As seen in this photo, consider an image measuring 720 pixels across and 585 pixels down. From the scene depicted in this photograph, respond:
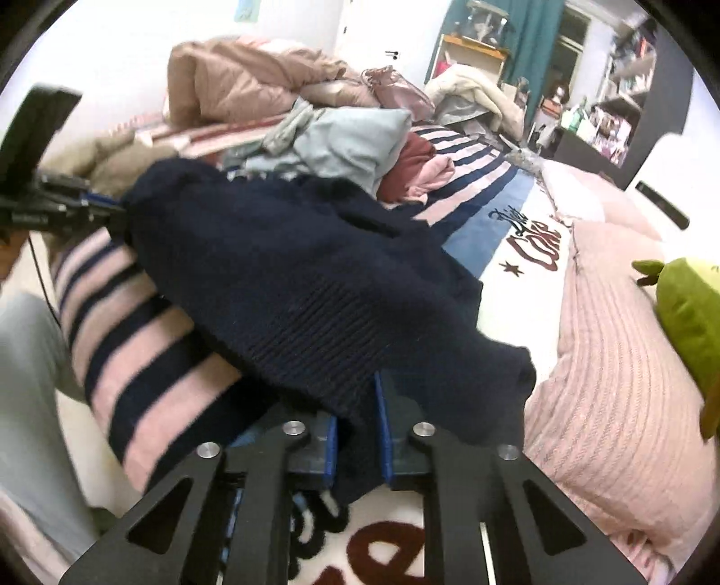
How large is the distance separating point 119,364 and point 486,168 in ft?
3.07

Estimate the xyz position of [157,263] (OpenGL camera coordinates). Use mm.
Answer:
(-135, 29, -154)

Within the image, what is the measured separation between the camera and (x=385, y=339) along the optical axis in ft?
0.42

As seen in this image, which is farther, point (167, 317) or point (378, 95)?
point (378, 95)

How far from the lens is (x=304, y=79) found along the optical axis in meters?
0.73

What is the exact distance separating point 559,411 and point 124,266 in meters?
0.44

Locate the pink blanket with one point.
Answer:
[621,338]

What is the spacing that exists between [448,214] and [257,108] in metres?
0.64

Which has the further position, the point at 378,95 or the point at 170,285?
the point at 378,95

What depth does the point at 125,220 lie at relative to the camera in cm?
16.7

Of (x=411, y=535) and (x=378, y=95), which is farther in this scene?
(x=378, y=95)

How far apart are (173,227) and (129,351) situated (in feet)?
0.38

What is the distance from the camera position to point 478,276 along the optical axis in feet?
1.06

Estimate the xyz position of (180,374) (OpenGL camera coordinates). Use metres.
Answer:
(-0.131, -0.051, -0.175)

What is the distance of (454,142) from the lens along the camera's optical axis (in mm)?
860

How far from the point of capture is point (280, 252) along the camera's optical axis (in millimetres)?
142

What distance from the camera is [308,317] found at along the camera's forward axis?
125 mm

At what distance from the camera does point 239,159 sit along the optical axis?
0.41m
